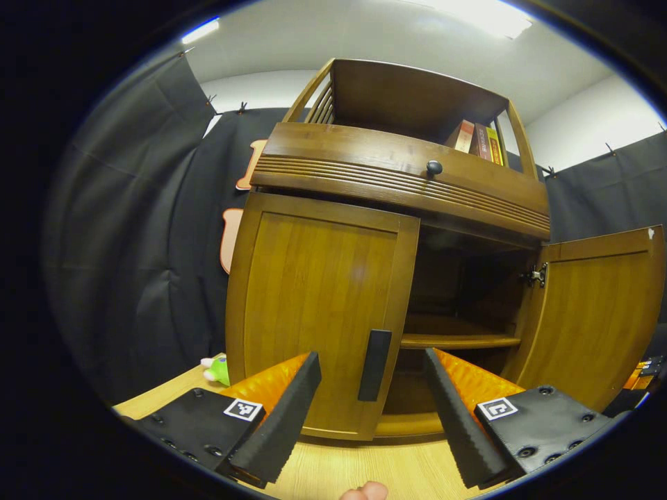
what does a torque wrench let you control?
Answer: How tightly a fastener is turned
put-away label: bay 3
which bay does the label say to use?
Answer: The label says bay 3.
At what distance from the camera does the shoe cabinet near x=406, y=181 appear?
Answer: Close to 12.2 in.
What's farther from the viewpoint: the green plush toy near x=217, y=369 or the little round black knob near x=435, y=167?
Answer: The green plush toy is deeper.
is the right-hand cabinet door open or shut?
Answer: The right-hand door is open.
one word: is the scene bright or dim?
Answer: Bright
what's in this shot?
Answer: A fisheye view of a wooden cabinet with a drawer, two lower doors and some books on top, with gripper jaws in the foreground and black curtains behind.
